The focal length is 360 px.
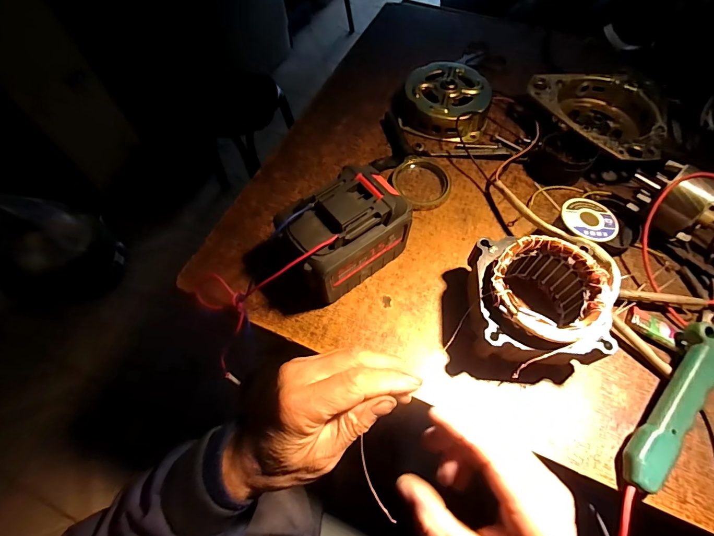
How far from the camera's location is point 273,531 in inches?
19.54

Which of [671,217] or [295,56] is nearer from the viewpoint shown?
[671,217]

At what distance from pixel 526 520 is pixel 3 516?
1.669m

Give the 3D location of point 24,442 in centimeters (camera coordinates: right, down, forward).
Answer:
(-109.5, 57.3, 119.3)

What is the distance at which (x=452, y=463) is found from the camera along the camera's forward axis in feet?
0.847

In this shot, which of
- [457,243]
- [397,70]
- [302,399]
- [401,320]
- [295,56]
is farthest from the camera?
[295,56]

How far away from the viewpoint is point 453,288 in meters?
0.367

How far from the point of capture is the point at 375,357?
26.5 cm

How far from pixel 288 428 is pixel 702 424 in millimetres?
347

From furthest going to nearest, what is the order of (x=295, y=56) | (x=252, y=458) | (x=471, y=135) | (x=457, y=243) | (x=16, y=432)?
1. (x=295, y=56)
2. (x=16, y=432)
3. (x=471, y=135)
4. (x=457, y=243)
5. (x=252, y=458)

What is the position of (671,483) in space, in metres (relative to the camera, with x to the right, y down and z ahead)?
(0.248, 0.170, 0.286)

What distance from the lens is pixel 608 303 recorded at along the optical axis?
0.926ft

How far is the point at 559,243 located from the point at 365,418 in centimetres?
21.6

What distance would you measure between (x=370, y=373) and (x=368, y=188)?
0.162 metres

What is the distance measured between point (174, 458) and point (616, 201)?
1.649ft

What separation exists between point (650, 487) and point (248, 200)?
44.9 cm

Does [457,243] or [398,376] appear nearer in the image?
[398,376]

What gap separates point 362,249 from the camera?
320 mm

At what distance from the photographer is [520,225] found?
40.1 centimetres

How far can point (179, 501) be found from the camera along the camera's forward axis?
272 mm

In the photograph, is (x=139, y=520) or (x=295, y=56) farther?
(x=295, y=56)

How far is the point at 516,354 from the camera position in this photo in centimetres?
30.5

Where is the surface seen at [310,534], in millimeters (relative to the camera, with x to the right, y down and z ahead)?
(-68, 390, 531)
